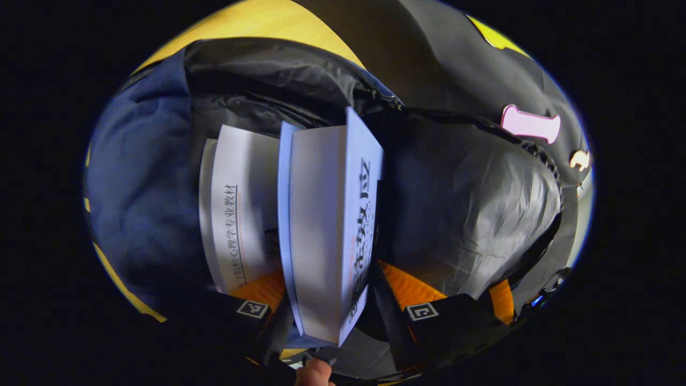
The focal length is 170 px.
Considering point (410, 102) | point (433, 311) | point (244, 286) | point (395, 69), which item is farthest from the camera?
point (410, 102)

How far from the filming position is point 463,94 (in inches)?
10.71

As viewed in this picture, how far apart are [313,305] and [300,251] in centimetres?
4.1

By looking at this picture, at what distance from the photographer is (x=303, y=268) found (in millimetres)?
74

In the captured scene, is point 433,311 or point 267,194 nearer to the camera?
point 433,311

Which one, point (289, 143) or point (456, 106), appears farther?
point (456, 106)

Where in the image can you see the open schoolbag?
(140,176)

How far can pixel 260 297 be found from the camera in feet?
0.233

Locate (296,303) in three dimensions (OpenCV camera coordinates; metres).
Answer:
(-0.027, 0.072, 0.078)

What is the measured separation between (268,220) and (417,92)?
494mm

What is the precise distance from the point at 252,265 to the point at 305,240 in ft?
0.170

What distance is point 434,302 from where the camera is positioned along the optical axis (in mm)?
60

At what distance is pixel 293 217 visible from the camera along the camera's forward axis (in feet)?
0.237

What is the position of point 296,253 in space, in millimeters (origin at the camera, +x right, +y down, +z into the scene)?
(-22, 31, 74)

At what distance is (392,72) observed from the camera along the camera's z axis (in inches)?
12.23

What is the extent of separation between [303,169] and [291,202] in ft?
0.056

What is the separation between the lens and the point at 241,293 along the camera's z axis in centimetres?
7.2

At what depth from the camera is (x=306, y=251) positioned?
0.236ft
